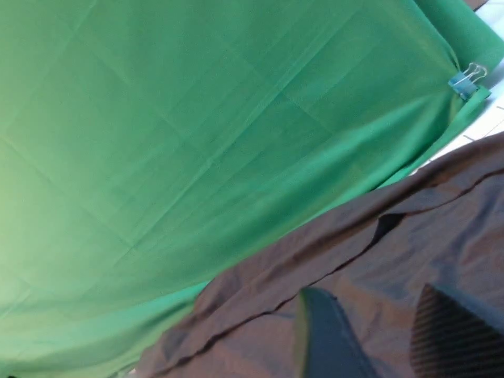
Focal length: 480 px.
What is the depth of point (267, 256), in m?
0.68
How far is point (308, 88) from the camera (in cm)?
61.5
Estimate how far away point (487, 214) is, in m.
0.44
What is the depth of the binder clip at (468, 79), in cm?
59.7
